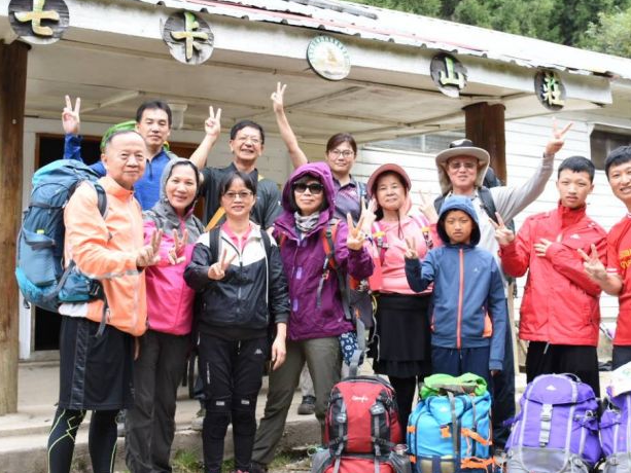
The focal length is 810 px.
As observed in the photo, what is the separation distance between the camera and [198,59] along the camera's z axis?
488 cm

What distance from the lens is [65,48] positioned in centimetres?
530

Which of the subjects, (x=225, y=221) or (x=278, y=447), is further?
(x=278, y=447)

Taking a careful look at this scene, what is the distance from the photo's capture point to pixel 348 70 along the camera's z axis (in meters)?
5.53

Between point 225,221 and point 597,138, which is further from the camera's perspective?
point 597,138

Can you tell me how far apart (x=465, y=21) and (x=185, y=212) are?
70.4ft

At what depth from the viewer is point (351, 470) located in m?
4.29

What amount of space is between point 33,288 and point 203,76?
109 inches

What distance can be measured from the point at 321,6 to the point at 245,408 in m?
5.90

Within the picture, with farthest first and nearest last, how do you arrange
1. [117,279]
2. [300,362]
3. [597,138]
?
[597,138]
[300,362]
[117,279]

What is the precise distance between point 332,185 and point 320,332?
33.4 inches

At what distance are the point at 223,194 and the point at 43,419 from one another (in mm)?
1918

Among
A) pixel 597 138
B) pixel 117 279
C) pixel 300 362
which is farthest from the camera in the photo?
pixel 597 138

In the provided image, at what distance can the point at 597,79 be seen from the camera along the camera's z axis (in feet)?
22.9

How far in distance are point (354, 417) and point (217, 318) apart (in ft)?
2.92

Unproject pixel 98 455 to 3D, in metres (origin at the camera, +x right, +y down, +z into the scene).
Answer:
(-1.05, 1.06, 4.00)

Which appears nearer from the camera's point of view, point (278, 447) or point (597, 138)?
point (278, 447)

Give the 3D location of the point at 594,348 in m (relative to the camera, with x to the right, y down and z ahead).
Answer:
(1.57, 0.63, 4.54)

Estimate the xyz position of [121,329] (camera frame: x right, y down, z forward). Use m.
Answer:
(-0.92, 0.44, 3.88)

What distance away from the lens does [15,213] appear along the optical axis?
510 centimetres

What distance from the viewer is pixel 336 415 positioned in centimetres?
434

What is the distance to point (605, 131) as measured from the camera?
1148 cm

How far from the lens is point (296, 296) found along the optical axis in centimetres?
459
